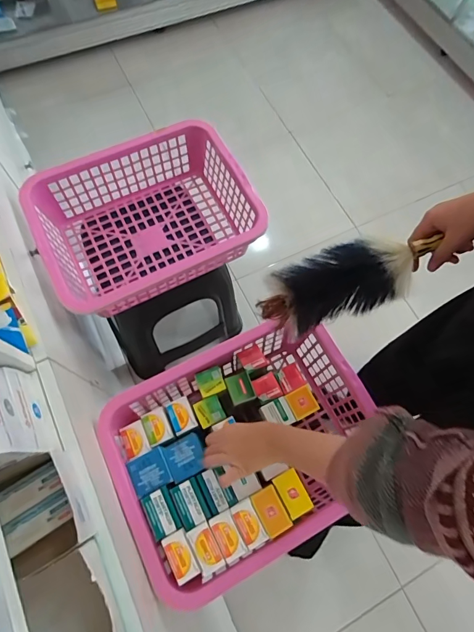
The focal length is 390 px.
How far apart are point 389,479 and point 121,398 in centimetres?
43.7

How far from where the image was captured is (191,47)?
1627 millimetres

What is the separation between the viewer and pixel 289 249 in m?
1.404

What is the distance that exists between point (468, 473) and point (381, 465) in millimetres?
87

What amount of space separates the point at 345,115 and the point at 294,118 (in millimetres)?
240

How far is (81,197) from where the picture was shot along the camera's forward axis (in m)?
0.834

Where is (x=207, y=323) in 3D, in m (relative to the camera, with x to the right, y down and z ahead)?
(-0.098, 0.021, 1.292)

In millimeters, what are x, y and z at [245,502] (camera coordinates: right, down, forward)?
(13, 273, 594)

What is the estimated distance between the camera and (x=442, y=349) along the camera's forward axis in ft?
2.553

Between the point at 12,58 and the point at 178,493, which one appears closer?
the point at 178,493

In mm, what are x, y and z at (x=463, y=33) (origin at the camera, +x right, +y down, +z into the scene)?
(968, -1210, 1623)

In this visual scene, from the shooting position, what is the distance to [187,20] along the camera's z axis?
5.293 feet

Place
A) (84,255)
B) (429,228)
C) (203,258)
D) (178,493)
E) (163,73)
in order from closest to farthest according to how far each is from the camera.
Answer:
(429,228), (178,493), (203,258), (84,255), (163,73)

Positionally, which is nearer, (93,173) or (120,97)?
(93,173)

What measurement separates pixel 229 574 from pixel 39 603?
0.797 feet

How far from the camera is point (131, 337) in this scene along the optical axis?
107.7cm

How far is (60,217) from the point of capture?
0.850 metres

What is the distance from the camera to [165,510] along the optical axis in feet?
1.949

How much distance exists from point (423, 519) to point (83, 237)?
0.807 m

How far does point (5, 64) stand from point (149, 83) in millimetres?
536

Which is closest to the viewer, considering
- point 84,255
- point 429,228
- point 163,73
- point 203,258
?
point 429,228

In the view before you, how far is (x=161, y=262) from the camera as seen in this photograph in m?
0.850

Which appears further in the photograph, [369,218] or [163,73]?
[163,73]
